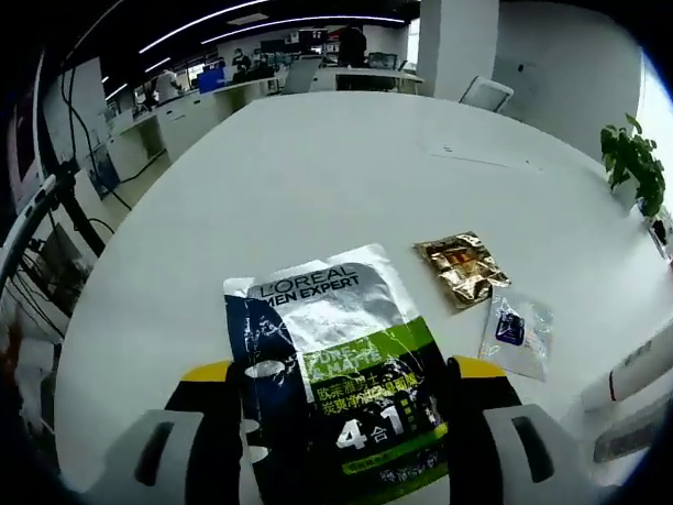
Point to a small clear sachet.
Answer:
(516,332)

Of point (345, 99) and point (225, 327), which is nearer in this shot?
point (225, 327)

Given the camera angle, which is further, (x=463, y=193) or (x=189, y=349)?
(x=463, y=193)

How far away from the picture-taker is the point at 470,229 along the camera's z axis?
191mm

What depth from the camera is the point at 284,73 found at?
69.01 inches

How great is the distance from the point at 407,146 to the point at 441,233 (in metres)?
0.193

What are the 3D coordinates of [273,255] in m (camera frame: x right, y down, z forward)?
(-0.049, 0.002, 0.176)

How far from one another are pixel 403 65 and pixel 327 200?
14.518 ft

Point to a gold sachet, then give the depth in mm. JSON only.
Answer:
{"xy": [461, 269], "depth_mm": 158}

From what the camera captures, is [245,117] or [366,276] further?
[245,117]

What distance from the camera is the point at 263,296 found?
0.483ft

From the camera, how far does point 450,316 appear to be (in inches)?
5.32

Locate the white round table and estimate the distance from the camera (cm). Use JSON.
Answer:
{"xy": [317, 179], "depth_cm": 25.0}

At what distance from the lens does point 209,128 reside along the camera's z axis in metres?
1.848

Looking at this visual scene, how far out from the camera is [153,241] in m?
0.198

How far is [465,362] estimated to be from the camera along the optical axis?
3.38 inches

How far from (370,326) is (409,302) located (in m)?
0.034

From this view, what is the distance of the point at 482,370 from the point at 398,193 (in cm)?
18.9

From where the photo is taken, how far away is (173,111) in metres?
1.632

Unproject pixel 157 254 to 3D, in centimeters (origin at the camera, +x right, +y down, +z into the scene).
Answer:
(-18.0, 0.1, 18.4)
